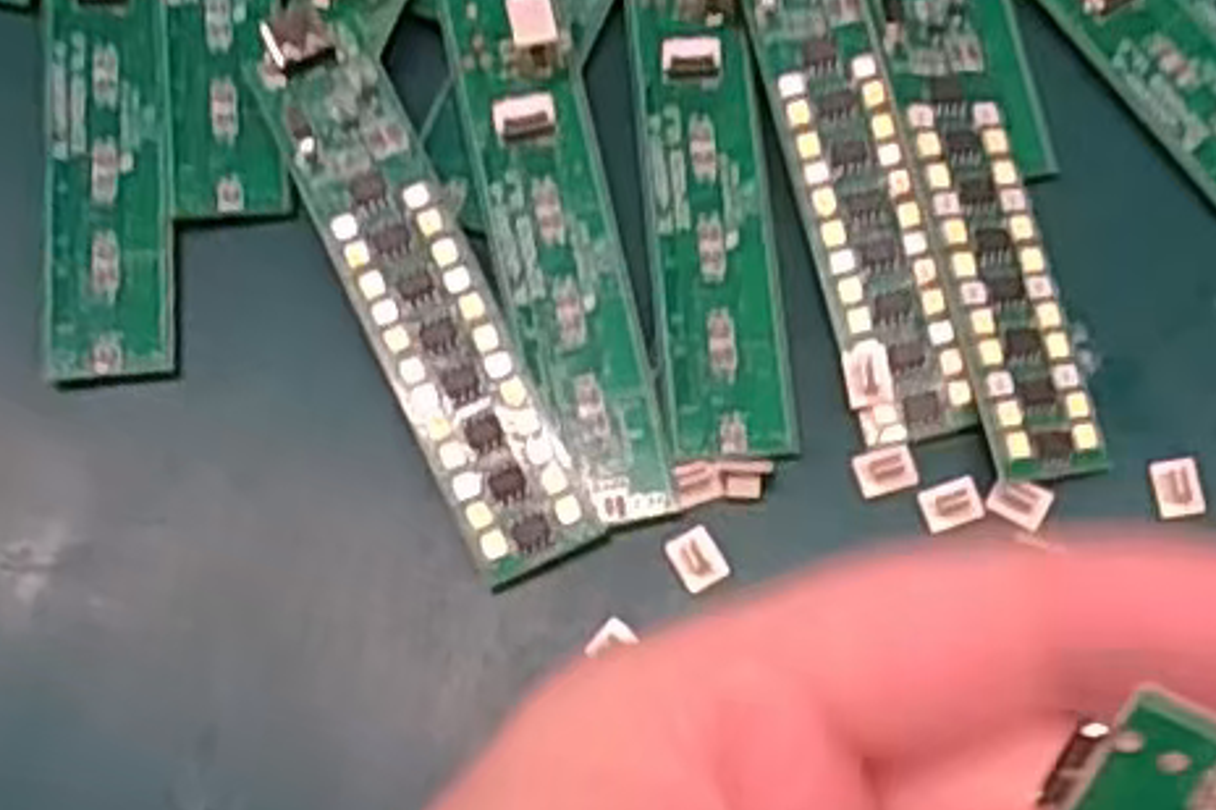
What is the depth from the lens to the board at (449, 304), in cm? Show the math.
Opposite edges: (291, 23), (547, 564)
Actual size across the line of sight ≈ 8.1 cm
Size in the image = √((547 − 291)² + (564 − 23)²) = 599 px
Focal length ≈ 1540 px
Distance = focal length × actual size / size in the image = 1540 × 8.1 / 599 = 20.8 cm
